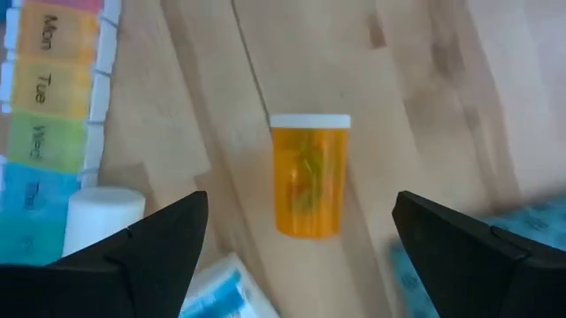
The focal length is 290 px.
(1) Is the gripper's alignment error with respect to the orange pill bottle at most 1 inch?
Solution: Yes.
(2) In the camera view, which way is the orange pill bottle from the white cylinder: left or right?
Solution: right
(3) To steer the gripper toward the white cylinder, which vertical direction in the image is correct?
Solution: down
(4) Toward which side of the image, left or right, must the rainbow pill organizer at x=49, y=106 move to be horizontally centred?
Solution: right
